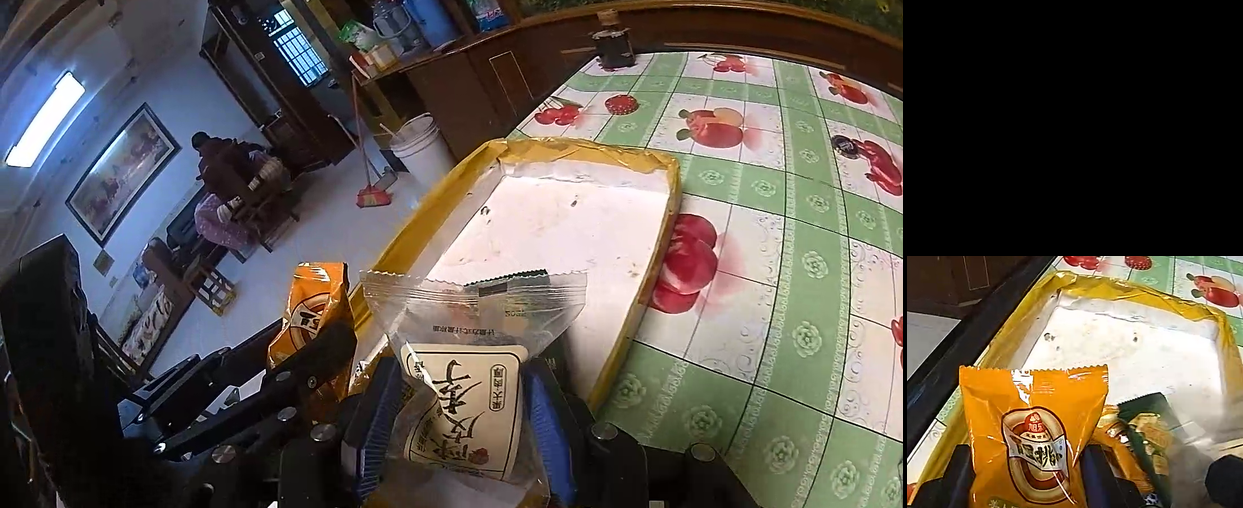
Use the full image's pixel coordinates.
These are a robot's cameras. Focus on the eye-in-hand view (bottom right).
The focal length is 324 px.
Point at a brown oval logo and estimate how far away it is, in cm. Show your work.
Pixel: (1033, 444)
Opposite edges: (1030, 407), (1047, 504)
Apparent size = √((1047 − 1030)² + (504 − 407)²) = 98 px
Physical size ≈ 3.6 cm
Depth = focal length × physical size ÷ apparent size = 324 × 3.6 ÷ 98 = 11.9 cm
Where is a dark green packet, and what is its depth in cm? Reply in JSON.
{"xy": [1153, 423], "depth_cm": 19.4}
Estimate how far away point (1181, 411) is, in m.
0.238
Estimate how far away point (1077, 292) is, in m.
0.315
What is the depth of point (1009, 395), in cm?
12.3
